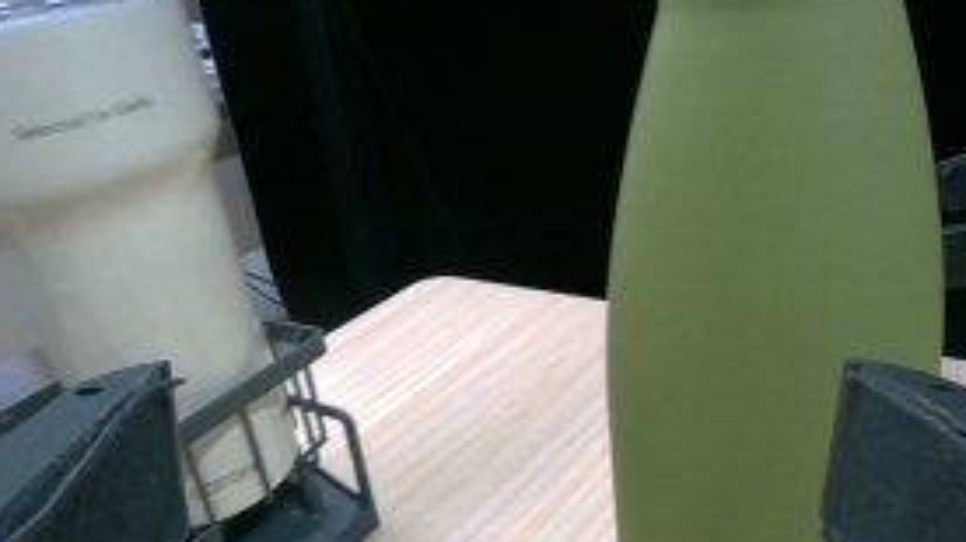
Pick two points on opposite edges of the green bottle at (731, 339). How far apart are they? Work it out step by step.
True span ~ 6.4 cm
Edge pixels: (610, 339), (939, 339)
Span in pixels = 939 - 610 = 329 px
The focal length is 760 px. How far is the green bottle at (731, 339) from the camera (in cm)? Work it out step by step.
Depth = focal length * true span / span in pixels = 760 * 6.4 / 329 = 14.8 cm
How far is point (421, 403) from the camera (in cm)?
46.3
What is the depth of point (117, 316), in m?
0.26
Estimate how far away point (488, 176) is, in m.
1.45
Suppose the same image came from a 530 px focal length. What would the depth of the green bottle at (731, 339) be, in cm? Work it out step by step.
Depth = focal length * true span / span in pixels = 530 * 6.4 / 329 = 10.3 cm
